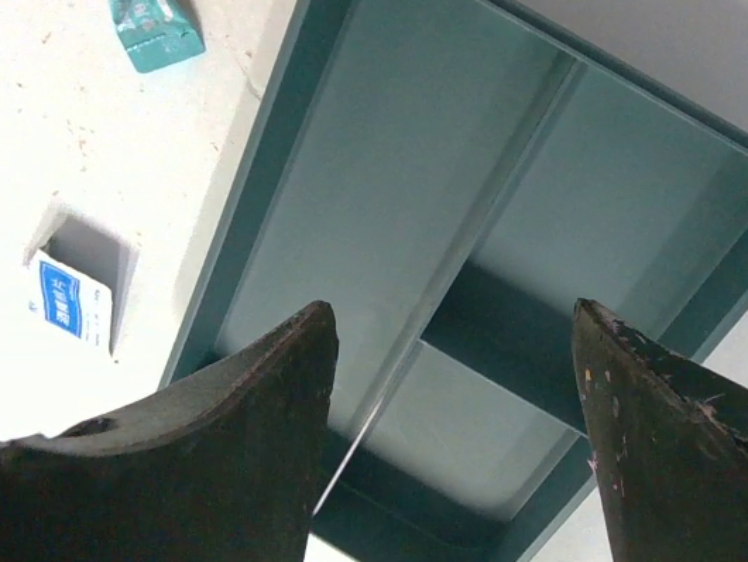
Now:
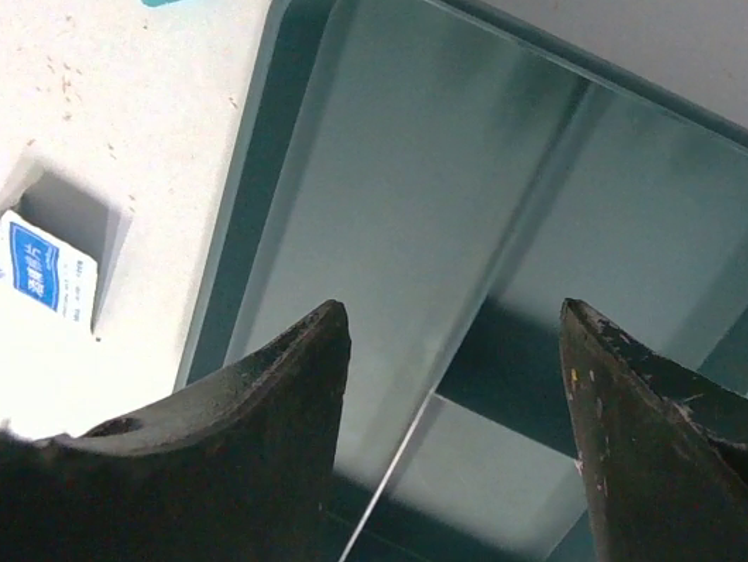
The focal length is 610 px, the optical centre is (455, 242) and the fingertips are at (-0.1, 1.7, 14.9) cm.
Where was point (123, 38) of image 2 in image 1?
[124, 101]
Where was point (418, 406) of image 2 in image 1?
[396, 353]
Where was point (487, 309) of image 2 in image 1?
[468, 265]
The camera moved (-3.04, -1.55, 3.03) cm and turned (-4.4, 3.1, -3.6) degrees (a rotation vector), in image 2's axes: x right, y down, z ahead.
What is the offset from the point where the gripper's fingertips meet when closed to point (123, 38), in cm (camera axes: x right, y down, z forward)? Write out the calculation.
Match in image 1: (124, 101)
Lens distortion: small
Without the rotation = (124, 101) rotated by (4.4, -3.1, 3.6) degrees = (83, 22)
Shift in x = 83 − 123 = -40 px
Pixels from centre = 83 − 455 = -372 px
Depth = (focal length × move right − pixels from centre × move ahead) ÷ shift = (610 × (-3.04) − (-372) × 3.03) ÷ (-40) = (-1854.4 − (-1127.16)) ÷ (-40) = -727.24 ÷ (-40) = 18.2 cm
Right of the camera = (x − centre x) × depth ÷ focal length = (123 − 455) × 18.2 ÷ 610 = -9.9 cm
Down from the camera = (y − centre y) × depth ÷ focal length = (38 − 242) × 18.2 ÷ 610 = -6.1 cm
Offset = (right, down, depth) − fingertips = (-9.9, -6.1, 18.2) − (-0.1, 1.7, 14.9) = (-9.8, -7.8, 3.3) cm
Is that point where the fingertips would close? no
